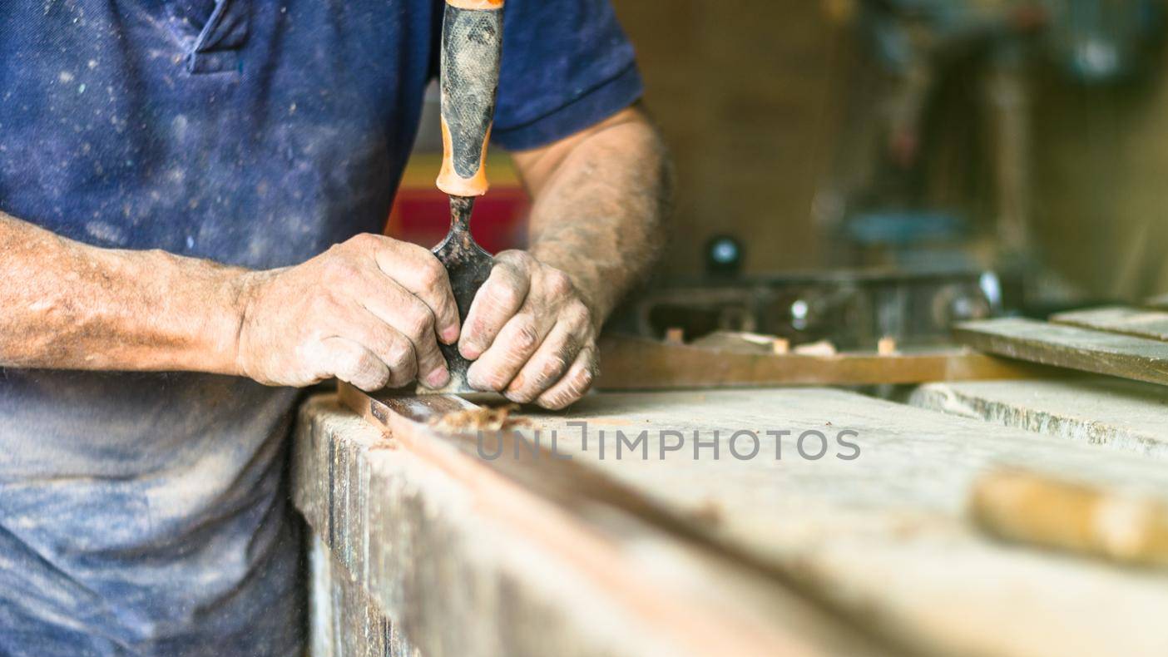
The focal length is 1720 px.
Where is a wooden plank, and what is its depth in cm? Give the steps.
Pixel: (780, 367)
Opposite edges: (601, 367), (1031, 370)
Size in pixels = sqrt((1031 - 601)**2 + (370 - 367)**2) = 430 px
Actual size ~ 30.0 cm
Distance from the camera = focal length * actual size / size in pixels = 1720 * 30.0 / 430 = 120.0 cm
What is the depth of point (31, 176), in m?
1.083
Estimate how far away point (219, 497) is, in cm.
115.5
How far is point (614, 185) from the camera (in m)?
1.290
